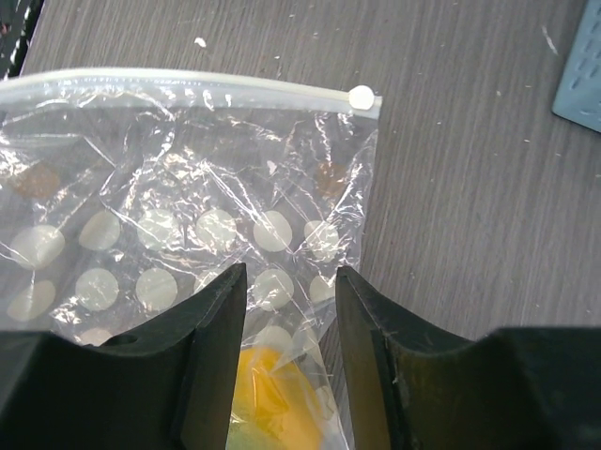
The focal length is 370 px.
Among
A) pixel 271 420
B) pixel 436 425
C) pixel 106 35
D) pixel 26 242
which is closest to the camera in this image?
pixel 436 425

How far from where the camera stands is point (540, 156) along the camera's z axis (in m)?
0.28

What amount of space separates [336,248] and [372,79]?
0.13 meters

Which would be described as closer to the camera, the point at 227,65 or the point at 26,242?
the point at 26,242

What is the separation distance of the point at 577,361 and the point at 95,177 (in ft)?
0.93

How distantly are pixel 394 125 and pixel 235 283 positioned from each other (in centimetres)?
20.5

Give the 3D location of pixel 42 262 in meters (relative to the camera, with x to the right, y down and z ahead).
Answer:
(-0.165, 0.023, 0.232)

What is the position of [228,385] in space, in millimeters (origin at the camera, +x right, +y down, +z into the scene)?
(-21, 47, 108)

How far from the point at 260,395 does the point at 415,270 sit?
5.70 inches

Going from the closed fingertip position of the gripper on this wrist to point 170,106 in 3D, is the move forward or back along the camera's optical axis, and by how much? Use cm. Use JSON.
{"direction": "forward", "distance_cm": 5.7}

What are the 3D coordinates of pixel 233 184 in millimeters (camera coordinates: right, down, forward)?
(-48, -31, 265)

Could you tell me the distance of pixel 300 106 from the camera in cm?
22.8

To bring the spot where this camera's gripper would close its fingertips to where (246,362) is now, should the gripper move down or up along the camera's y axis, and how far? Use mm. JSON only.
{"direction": "down", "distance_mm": 62}

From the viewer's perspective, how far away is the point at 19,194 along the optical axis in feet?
0.78

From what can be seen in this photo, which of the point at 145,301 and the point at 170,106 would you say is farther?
the point at 145,301

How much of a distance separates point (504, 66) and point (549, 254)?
0.494ft

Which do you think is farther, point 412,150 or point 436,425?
point 412,150

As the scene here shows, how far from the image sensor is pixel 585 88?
0.821 ft

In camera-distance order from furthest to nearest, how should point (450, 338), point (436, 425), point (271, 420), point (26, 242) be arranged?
point (26, 242)
point (271, 420)
point (450, 338)
point (436, 425)

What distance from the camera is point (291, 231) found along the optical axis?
266 millimetres

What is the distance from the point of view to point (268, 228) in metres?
0.27

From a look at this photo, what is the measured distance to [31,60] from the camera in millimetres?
260

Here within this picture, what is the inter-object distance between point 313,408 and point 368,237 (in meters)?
0.12

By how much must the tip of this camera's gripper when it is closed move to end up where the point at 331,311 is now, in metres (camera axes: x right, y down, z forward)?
(0.026, 0.044, 0.117)

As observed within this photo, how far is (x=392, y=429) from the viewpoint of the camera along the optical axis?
0.228 ft

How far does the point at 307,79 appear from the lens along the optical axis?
27.3 centimetres

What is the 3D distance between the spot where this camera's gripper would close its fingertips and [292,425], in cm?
9.6
